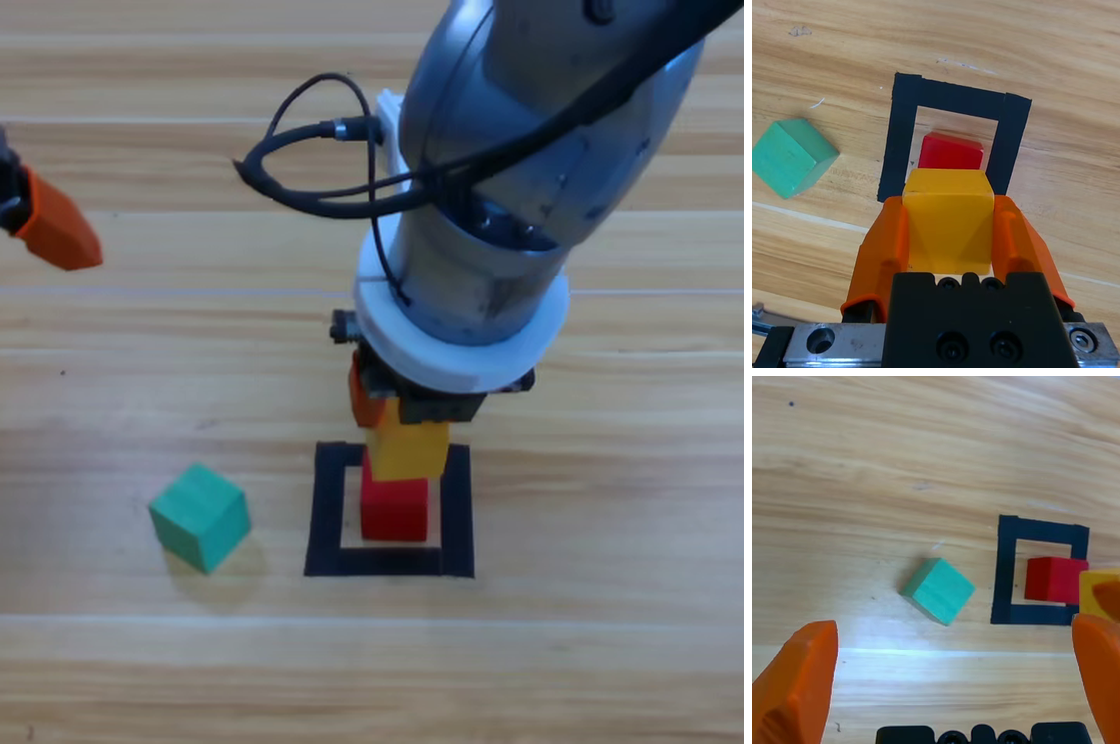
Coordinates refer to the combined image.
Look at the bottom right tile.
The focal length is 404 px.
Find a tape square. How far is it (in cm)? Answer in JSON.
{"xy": [1007, 572], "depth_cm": 38.5}
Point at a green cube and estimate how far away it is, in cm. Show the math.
Pixel: (938, 590)
Edge pixels: (922, 611), (954, 568)
Span in pixels = sqrt((954 - 922)**2 + (611 - 568)**2) = 54 px
Actual span ~ 4.4 cm
Depth = focal length * actual span / span in pixels = 404 * 4.4 / 54 = 32.9 cm
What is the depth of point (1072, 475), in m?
0.398
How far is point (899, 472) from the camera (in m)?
0.346
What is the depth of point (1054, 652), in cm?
40.9
